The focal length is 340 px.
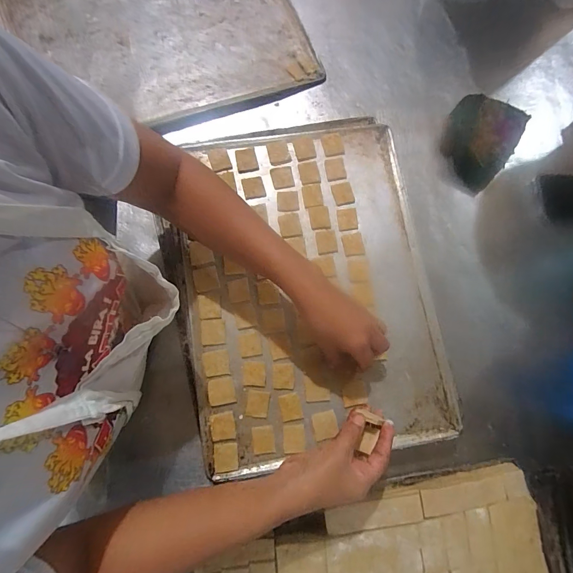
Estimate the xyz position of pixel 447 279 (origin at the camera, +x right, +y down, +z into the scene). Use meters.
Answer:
(0.241, -0.010, 0.508)

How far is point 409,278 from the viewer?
47.3cm

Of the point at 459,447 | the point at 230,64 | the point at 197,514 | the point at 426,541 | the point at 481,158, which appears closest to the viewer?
the point at 197,514

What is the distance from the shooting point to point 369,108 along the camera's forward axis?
22.55 inches

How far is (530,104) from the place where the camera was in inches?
22.59

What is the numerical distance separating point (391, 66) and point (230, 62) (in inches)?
10.93

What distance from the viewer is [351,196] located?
498mm

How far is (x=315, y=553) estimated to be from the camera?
411 millimetres

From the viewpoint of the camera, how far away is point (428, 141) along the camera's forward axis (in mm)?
549

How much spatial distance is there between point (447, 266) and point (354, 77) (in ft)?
1.178

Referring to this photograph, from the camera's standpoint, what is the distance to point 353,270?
0.481m

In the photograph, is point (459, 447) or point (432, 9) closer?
point (459, 447)

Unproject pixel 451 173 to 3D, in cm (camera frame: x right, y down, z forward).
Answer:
(26.1, -17.9, 53.8)

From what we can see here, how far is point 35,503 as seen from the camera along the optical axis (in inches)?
22.01

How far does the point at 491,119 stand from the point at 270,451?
59.4cm

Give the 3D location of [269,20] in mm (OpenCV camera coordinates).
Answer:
(-29, -447, 572)

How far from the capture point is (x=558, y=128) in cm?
58.0

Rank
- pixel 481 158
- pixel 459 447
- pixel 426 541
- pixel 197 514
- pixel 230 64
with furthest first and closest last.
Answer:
1. pixel 230 64
2. pixel 481 158
3. pixel 459 447
4. pixel 426 541
5. pixel 197 514

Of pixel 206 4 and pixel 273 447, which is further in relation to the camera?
pixel 206 4

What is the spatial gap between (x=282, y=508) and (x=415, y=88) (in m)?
0.648

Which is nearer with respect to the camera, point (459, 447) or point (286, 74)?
point (459, 447)

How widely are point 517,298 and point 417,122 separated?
12.76 inches

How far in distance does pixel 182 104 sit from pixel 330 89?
285mm
